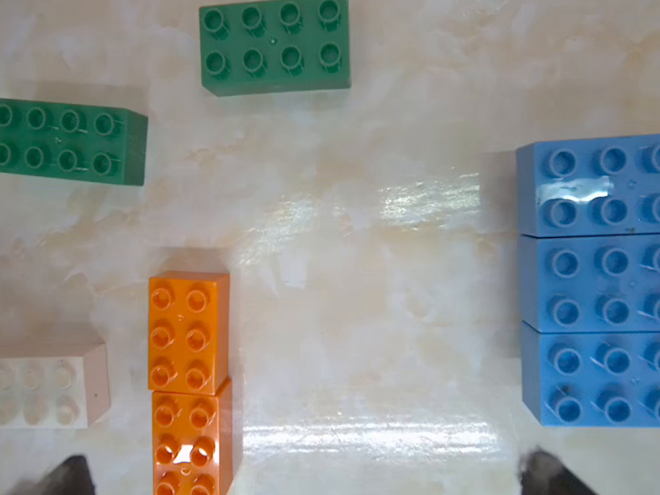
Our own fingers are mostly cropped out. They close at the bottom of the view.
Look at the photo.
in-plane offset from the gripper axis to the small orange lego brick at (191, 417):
Left 48 mm, down 66 mm.
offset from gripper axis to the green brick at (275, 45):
Left 12 mm, up 70 mm.
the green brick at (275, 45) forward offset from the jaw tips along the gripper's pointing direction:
141 mm.
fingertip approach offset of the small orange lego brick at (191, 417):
77 mm.
